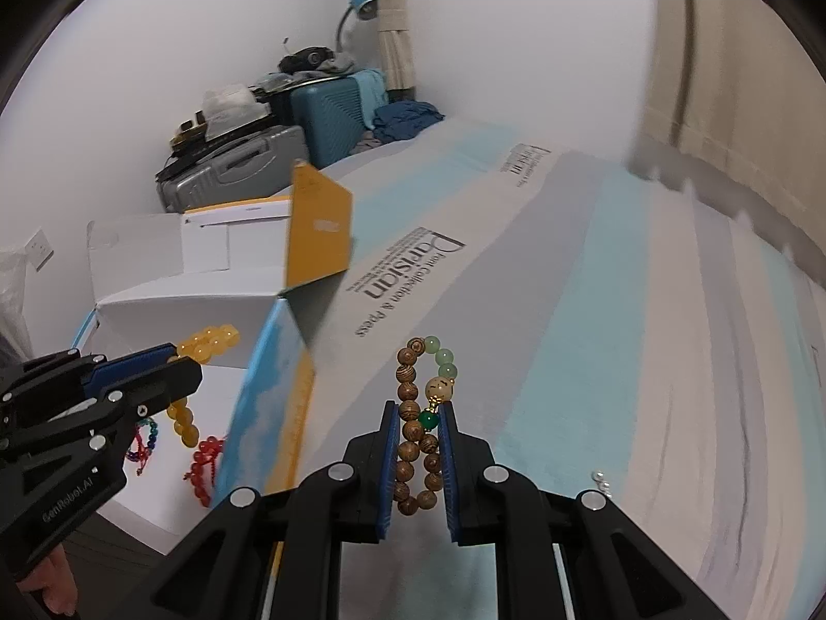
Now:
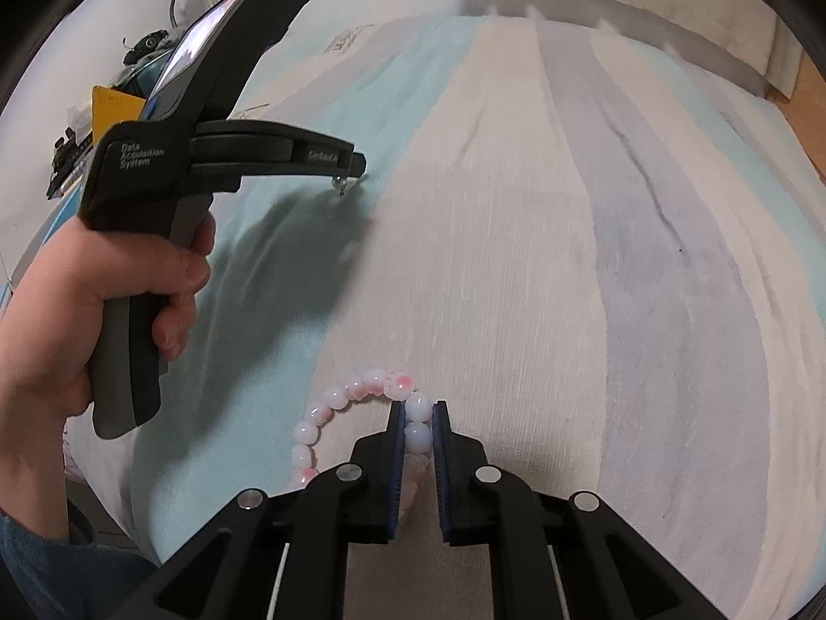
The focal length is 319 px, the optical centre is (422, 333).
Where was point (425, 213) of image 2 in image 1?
hidden
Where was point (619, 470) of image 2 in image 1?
out of view
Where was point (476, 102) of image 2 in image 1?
[666, 377]
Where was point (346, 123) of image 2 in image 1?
[568, 369]
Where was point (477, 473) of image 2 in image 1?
on the gripper
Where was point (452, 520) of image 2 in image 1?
on the gripper
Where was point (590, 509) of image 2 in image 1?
on the gripper
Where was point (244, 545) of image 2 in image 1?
on the gripper
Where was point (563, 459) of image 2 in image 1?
out of view
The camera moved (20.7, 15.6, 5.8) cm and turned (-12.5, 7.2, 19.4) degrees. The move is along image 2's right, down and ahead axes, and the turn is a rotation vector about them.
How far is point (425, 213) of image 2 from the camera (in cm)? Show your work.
Match in image 1: hidden, so can't triangulate
Estimated depth ≈ 20.7 cm
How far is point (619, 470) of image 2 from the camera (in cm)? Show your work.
Match in image 1: out of view, so can't triangulate
Estimated depth ≈ 12.3 cm
